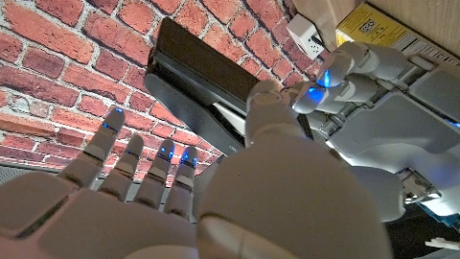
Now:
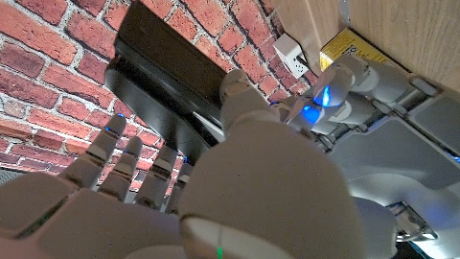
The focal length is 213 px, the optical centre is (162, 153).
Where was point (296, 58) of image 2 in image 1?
[311, 38]
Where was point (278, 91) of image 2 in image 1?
[293, 74]
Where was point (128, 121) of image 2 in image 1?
[144, 114]
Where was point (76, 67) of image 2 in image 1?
[93, 65]
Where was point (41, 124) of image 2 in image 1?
[63, 122]
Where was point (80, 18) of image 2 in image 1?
[96, 17]
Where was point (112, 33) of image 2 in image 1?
[126, 29]
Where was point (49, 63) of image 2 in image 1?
[68, 63]
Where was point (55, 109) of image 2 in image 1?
[75, 107]
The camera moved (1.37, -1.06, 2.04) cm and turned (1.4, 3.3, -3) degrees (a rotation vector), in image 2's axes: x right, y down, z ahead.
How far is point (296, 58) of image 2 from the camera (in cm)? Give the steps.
In image 1: (311, 38)
Lens distortion: small, but non-square pixels can throw off triangulation
Depth ≈ 66.4 cm
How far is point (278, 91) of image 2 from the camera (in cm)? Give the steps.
In image 1: (293, 74)
Lens distortion: small, but non-square pixels can throw off triangulation
Depth ≈ 87.6 cm
